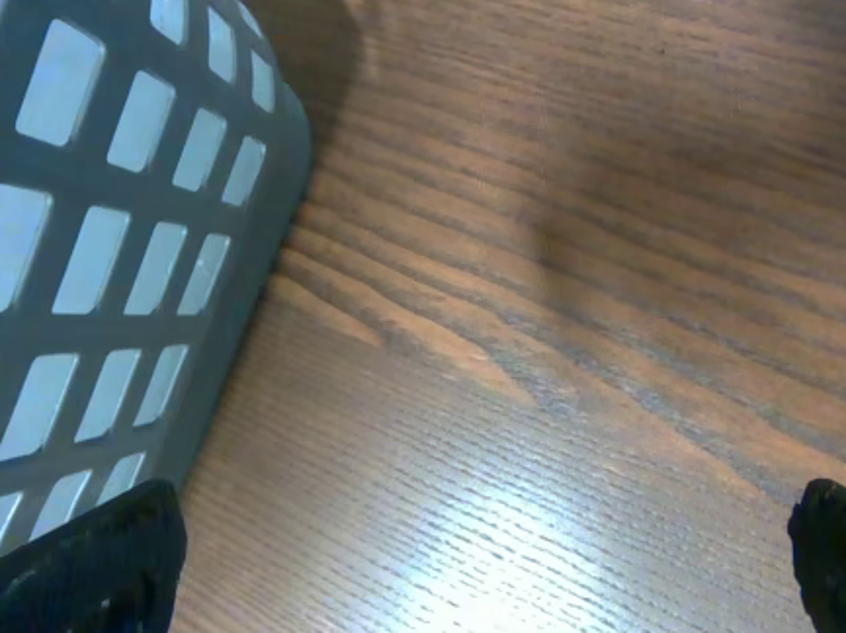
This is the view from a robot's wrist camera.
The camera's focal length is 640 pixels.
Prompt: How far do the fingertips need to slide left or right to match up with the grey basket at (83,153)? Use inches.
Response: 3.1 left

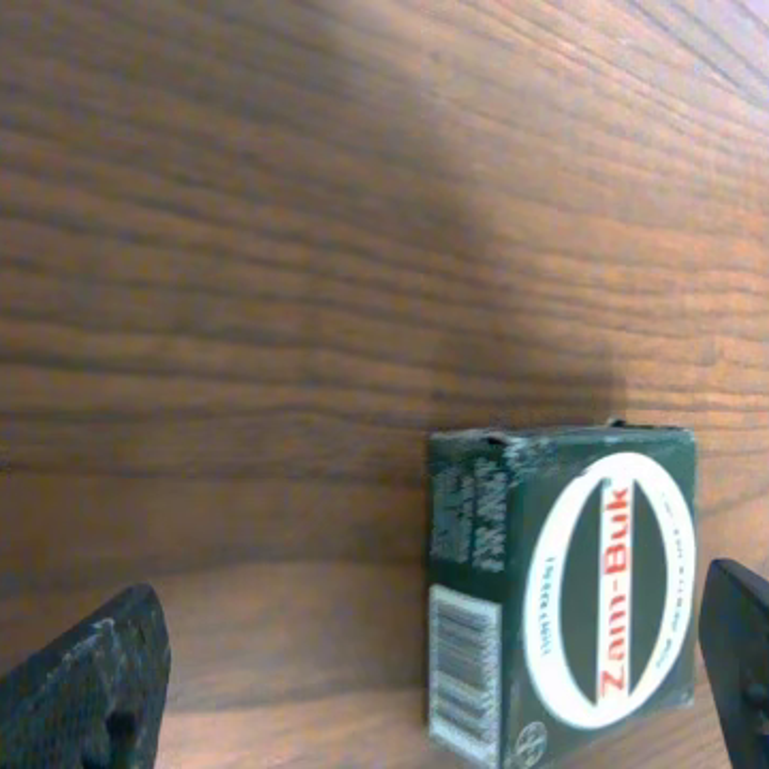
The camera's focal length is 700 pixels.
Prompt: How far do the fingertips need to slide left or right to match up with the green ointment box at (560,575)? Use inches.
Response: 1.0 right

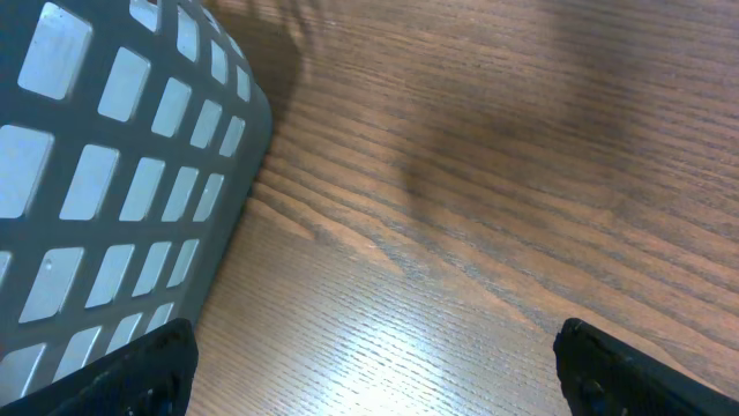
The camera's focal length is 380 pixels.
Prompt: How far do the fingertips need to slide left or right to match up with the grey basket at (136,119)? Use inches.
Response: 3.0 left

